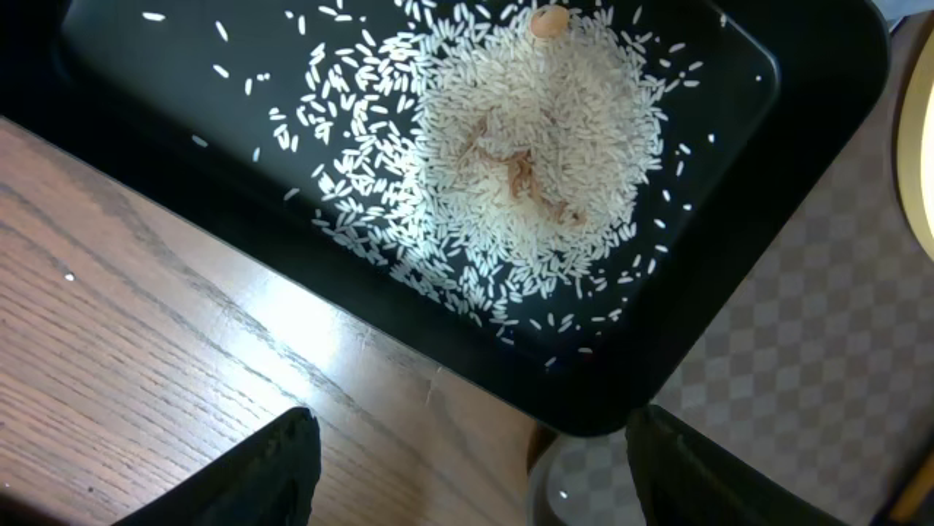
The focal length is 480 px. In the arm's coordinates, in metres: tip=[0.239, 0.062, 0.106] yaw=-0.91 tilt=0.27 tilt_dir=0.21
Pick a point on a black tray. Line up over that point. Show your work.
Black tray: at (825, 41)
Spot straight below the gripper: (436, 286)
Error right in the picture ≈ 0.146 m
Error up in the picture ≈ 0.099 m
Picture right, in the arm's axes = (cos(yaw), sin(yaw)) = (cos(-0.91), sin(-0.91)) = (0.614, -0.790)
Picture up, in the arm's axes = (-sin(yaw), cos(yaw)) = (0.790, 0.614)
Move = error right × picture right + error up × picture up = 0.146 × (0.614, -0.790) + 0.099 × (0.790, 0.614) = (0.168, -0.055) m
Goal = tip + move = (0.239, 0.062) + (0.168, -0.055) = (0.407, 0.007) m
Distance to move = √(0.168² + (-0.055)²) = 0.177 m
Lined up before the move (within 0.02 m)? 0.177 ≥ 0.02, so no
